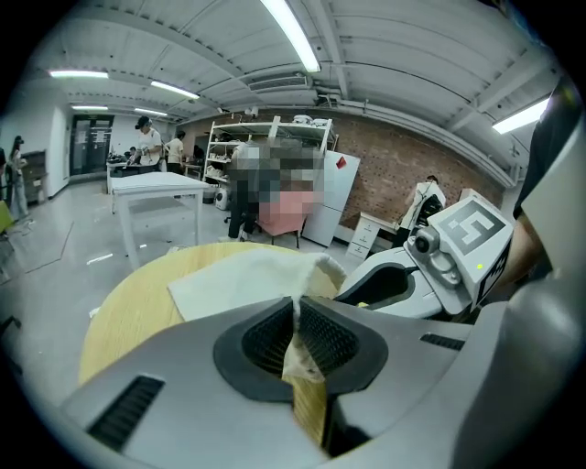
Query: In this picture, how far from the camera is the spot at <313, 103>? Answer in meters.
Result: 2.25 m
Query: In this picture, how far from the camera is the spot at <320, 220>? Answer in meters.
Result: 2.37 m
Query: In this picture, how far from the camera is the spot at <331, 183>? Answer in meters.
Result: 2.13 m
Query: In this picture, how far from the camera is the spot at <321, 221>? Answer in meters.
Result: 2.37 m
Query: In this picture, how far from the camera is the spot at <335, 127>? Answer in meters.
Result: 2.42 m
